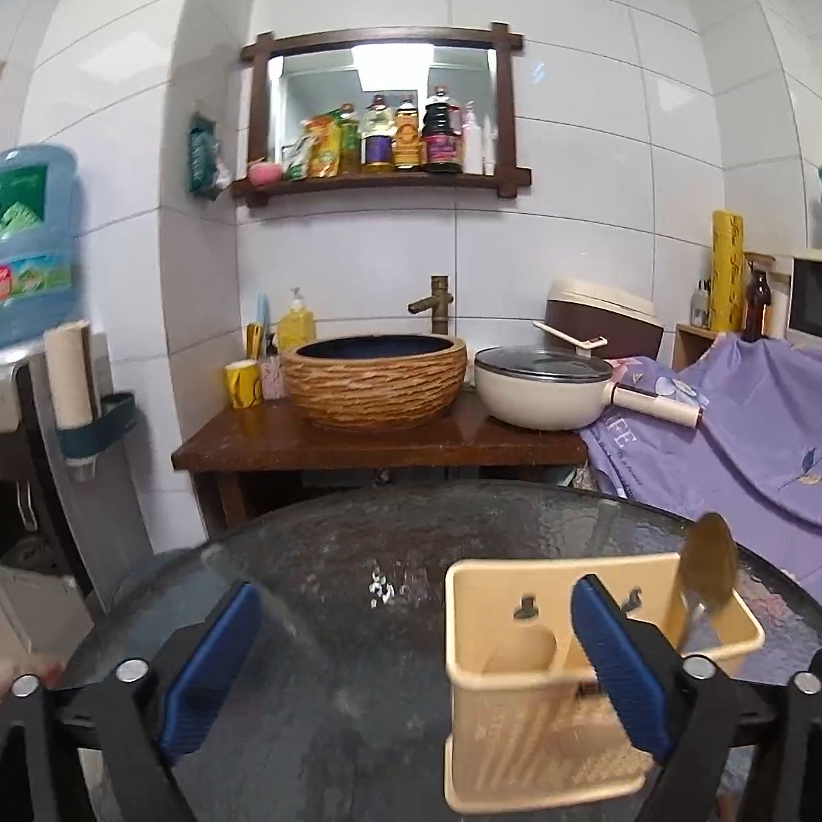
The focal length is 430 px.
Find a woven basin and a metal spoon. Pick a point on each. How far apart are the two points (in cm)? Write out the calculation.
Woven basin: at (376, 380), depth ≈ 72.6 cm
Metal spoon: at (708, 562), depth ≈ 17.1 cm
Gap in the image plane ≈ 28.3 cm
Depth gap = 72.6 - 17.1 = 55.5 cm
Total distance = sqrt(gap in the image plane^2 + depth gap^2) = sqrt(28.3^2 + 55.5^2) = 62.3 cm
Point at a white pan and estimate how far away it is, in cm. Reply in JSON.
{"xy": [545, 397], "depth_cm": 72.9}
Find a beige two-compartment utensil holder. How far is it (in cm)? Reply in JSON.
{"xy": [558, 747], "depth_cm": 16.0}
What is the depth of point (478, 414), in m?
0.88
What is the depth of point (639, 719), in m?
0.07
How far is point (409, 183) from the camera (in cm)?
91.0
